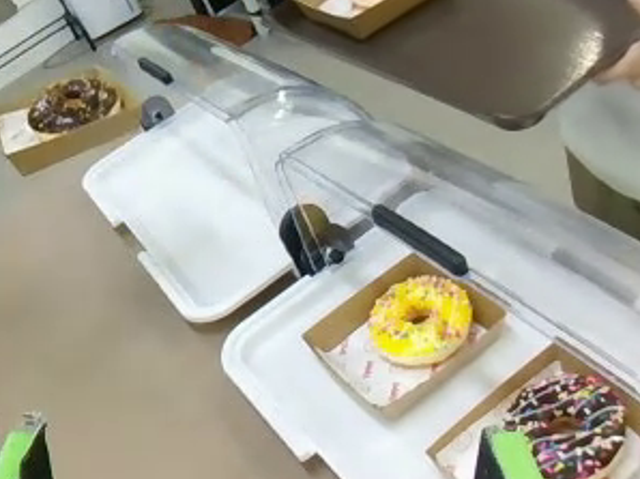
> Which is the closer of the two, pixel (409,110) or pixel (323,211)? Reply in plain English.
Pixel (323,211) is nearer the lens.
> Which is the closer of the two, pixel (54,226) or pixel (114,121)? Reply in plain English.
Pixel (114,121) is nearer the lens.
> Which is the closer of the two, pixel (559,269) or pixel (595,417)? Reply in plain English.
Pixel (595,417) is nearer the lens.
